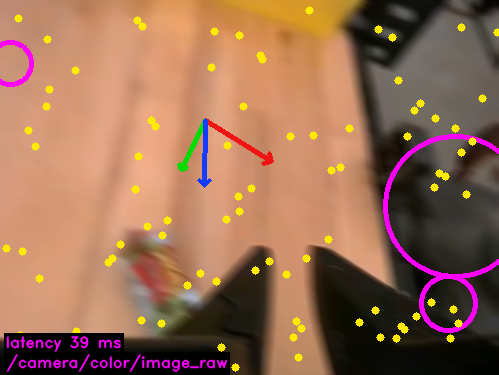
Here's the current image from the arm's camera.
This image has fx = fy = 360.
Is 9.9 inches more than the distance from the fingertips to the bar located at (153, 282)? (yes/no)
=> yes
